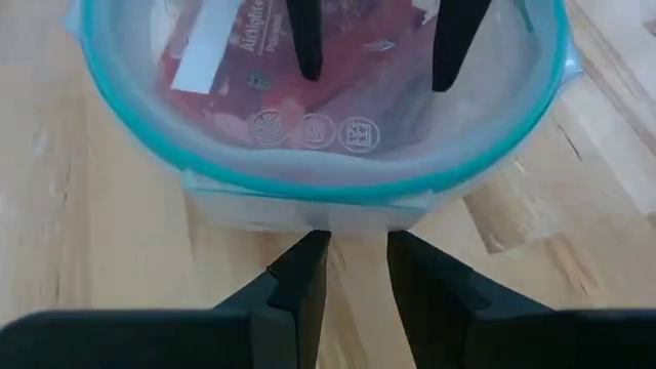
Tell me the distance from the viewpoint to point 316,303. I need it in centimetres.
7.7

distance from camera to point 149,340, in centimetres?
3.5

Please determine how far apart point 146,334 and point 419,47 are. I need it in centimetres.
13.0

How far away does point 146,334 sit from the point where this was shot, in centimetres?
3.4

